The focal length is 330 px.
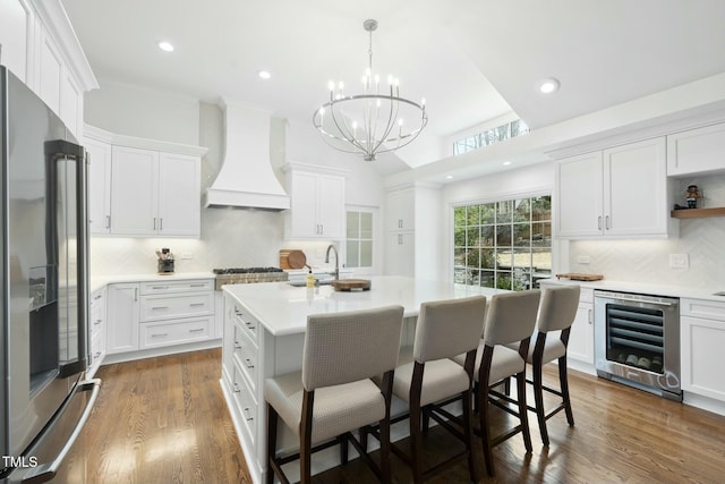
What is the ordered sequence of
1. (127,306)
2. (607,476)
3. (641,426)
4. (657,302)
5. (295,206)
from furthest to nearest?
1. (295,206)
2. (127,306)
3. (657,302)
4. (641,426)
5. (607,476)

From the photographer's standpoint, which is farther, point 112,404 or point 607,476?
point 112,404

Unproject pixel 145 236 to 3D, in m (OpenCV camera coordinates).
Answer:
(-2.59, -0.07, 3.96)

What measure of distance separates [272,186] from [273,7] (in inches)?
92.9

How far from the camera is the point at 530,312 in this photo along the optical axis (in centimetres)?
197

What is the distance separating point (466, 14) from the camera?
2848mm

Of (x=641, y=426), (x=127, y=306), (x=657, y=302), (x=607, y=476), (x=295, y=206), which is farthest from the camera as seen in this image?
(x=295, y=206)

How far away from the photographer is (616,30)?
2678 mm

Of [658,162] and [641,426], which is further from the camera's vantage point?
[658,162]

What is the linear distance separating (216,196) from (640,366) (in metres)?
4.86

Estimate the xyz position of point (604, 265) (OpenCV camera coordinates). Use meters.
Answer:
(2.71, 0.27, 3.72)

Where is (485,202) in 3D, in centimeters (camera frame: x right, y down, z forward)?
(187, -60, 506)

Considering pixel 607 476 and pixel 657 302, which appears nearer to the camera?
pixel 607 476

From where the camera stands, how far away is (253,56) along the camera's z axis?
3463mm

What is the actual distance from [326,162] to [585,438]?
188 inches

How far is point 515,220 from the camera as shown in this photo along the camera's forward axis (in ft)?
15.3

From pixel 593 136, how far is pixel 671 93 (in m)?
0.64

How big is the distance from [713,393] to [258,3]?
4.76 metres

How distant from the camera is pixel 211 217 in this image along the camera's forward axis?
4.63 meters

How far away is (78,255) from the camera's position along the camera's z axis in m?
1.29

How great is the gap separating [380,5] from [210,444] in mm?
3462

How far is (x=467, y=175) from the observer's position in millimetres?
5027

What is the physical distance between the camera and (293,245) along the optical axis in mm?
5273
